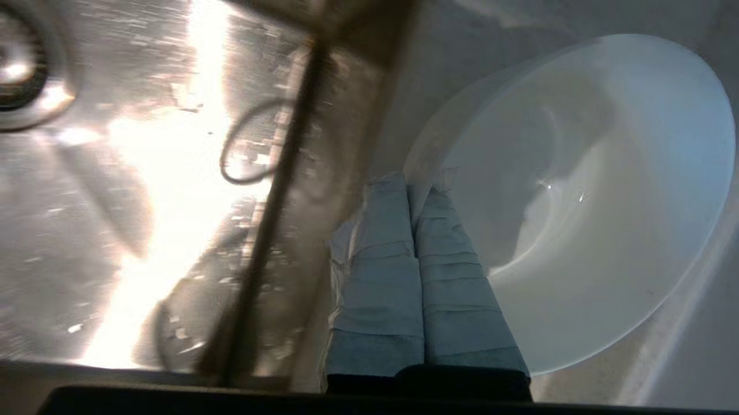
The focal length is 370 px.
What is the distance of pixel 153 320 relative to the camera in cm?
35.0

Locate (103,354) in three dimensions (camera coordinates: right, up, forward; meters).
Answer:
(-0.249, -0.135, 0.340)

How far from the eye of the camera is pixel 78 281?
330 mm

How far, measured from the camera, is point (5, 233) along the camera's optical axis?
309 millimetres

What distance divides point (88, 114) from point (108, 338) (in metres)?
0.201

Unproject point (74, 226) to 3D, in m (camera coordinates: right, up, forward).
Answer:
(-0.262, -0.015, 0.324)

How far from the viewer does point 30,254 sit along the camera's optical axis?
0.316 meters

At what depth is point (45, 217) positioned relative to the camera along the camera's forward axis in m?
0.316

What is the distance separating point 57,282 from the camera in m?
0.324

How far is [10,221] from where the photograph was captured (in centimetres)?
30.8

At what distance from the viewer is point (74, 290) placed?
1.081 feet
